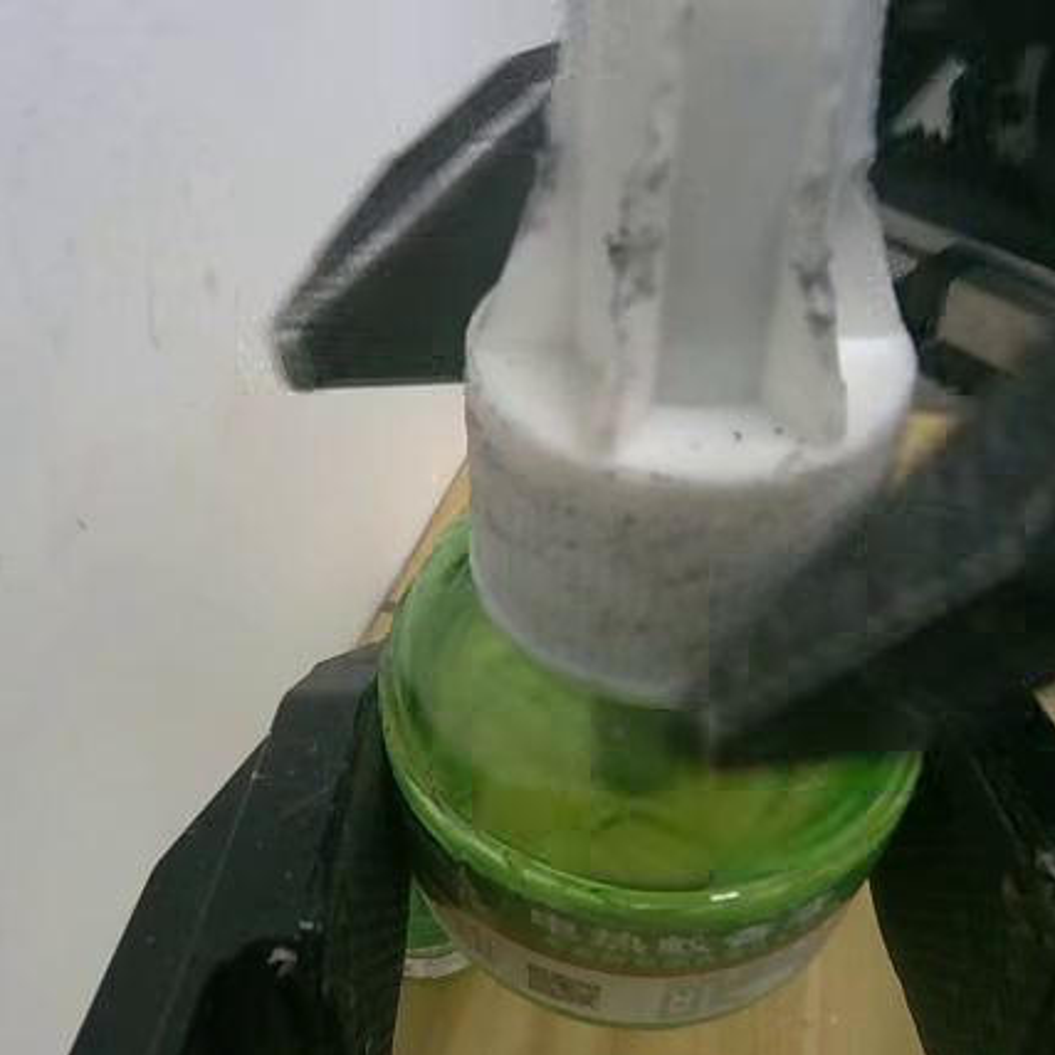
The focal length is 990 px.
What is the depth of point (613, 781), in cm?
6.2
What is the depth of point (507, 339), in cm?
5.5
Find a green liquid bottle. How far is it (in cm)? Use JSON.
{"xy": [631, 883], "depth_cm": 6.3}
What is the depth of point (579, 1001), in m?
0.071
